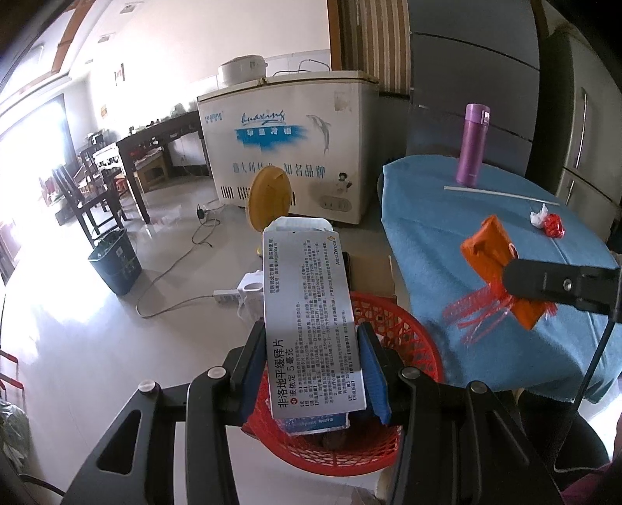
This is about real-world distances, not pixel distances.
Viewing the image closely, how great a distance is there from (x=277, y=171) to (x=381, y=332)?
3.229ft

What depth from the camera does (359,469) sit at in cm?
16.1

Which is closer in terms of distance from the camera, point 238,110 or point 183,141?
point 238,110

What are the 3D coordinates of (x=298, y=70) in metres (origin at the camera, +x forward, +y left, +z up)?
(1.296, 0.087, 1.418)

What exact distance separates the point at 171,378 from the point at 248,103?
4.641 feet

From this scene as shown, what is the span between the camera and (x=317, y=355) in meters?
0.104

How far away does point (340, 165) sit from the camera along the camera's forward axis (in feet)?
3.757

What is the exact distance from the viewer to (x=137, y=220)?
72.58 inches

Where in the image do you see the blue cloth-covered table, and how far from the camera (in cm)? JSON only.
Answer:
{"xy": [447, 218], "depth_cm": 37.8}

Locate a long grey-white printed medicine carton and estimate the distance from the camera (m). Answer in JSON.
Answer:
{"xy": [307, 307], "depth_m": 0.114}

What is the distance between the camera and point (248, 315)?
38.49 inches

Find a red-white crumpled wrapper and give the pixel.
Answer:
[548,222]

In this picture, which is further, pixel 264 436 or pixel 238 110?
pixel 238 110

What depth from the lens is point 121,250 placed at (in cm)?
103.9

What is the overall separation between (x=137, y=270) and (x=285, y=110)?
4.181 ft

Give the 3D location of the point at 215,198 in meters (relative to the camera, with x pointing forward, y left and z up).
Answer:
(1.924, 0.835, 0.601)

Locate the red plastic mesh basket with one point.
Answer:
[412,342]

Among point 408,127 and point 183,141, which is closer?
point 408,127

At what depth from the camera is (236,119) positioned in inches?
46.18

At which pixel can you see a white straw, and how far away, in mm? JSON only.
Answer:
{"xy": [502, 193], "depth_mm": 478}

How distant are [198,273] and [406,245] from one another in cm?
117.2

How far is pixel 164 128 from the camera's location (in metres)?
1.586

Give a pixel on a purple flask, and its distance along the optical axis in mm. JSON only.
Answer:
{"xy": [472, 146], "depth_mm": 426}
